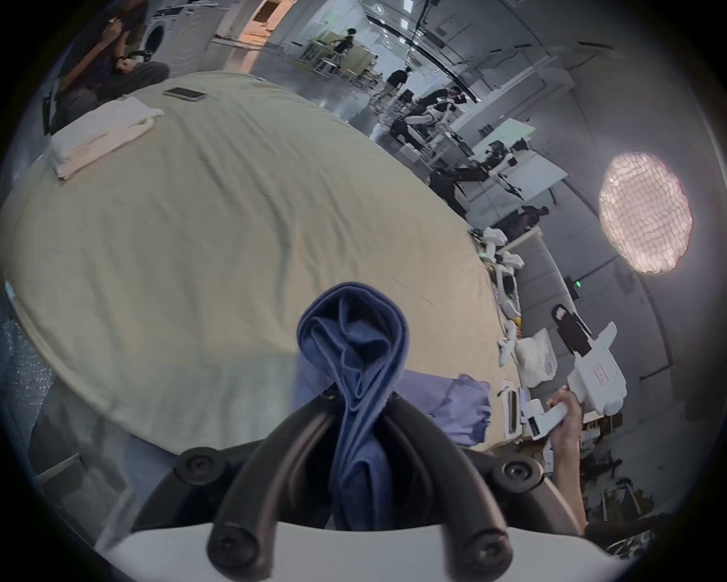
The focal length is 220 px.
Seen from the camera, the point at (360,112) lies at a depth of 2.998 m.
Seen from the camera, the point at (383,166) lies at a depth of 0.756 m.
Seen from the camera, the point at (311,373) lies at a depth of 0.259 m.
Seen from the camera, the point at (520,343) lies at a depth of 0.840 m.
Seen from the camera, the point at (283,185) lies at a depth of 0.373 m.
